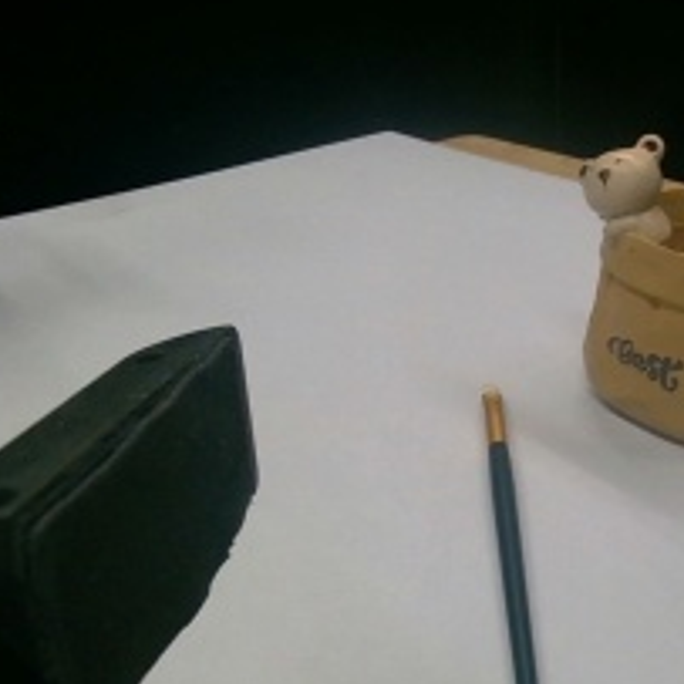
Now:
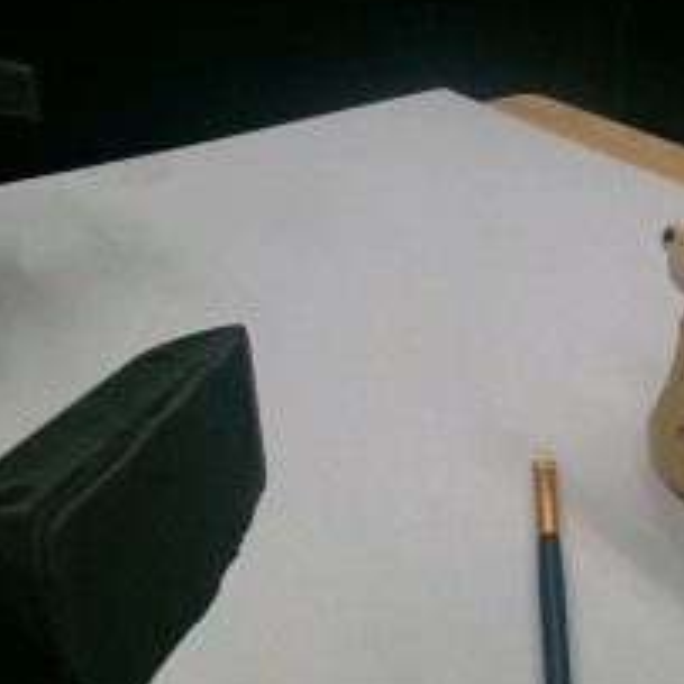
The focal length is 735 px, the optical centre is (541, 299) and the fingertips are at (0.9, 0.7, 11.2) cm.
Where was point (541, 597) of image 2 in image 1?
[493, 494]
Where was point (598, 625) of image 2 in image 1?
[546, 509]
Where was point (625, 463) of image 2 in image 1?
[567, 393]
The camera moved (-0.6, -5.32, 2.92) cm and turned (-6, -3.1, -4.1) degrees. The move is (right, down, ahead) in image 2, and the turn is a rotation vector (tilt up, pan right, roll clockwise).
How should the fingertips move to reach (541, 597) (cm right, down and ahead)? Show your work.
Match in image 1: (493, 494)
Lens distortion: small
Without the rotation = (493, 494) rotated by (6, 3.1, 4.1) degrees = (523, 411)
Disparity in y = 411 - 597 = -186 px
Pixels from centre = 411 - 299 = 112 px
Depth = (focal length * move down - pixels from centre * move ahead) / disparity = (735 * (-5.32) - 112 * 2.92) / (-186) = (-3910.2 - 327.04) / (-186) = -4237.24 / (-186) = 22.8 cm
Right of the camera = (x - centre x) * depth / focal length = (541 - 541) * 22.8 / 735 = 0.0 cm
Down from the camera = (y - centre y) * depth / focal length = (597 - 299) * 22.8 / 735 = 9.2 cm
From the fingertips = (right, down, depth) - fingertips = (0.0, 9.2, 22.8) - (0.9, 0.7, 11.2) = (-0.9, 8.5, 11.6) cm
Would closing now pinch that exact spot? no
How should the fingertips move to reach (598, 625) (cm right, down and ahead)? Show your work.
Match in image 1: (546, 509)
Lens distortion: small
Without the rotation = (546, 509) rotated by (6, 3.1, 4.1) degrees = (573, 429)
Disparity in y = 429 - 625 = -196 px
Pixels from centre = 429 - 299 = 130 px
Depth = (focal length * move down - pixels from centre * move ahead) / disparity = (735 * (-5.32) - 130 * 2.92) / (-196) = (-3910.2 - 379.6) / (-196) = -4289.8 / (-196) = 21.9 cm
Right of the camera = (x - centre x) * depth / focal length = (598 - 541) * 21.9 / 735 = 1.7 cm
Down from the camera = (y - centre y) * depth / focal length = (625 - 299) * 21.9 / 735 = 9.7 cm
From the fingertips = (right, down, depth) - fingertips = (1.7, 9.7, 21.9) - (0.9, 0.7, 11.2) = (0.8, 9.0, 10.7) cm
Would closing now pinch that exact spot? no
